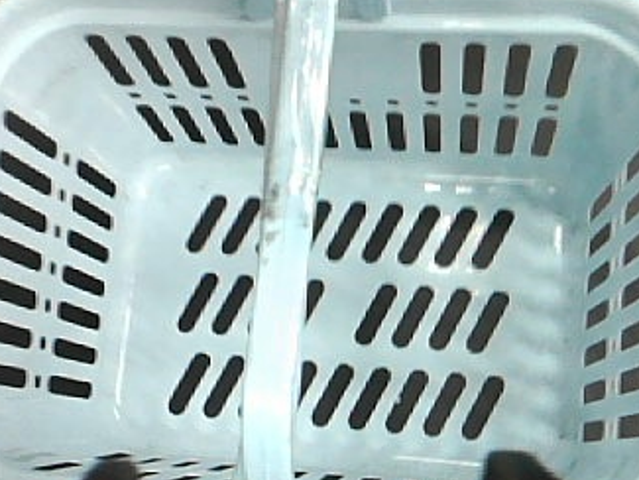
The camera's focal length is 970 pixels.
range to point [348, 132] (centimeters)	44.0
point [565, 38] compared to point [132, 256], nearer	point [565, 38]
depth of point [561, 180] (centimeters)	45.6
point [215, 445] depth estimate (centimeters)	45.4
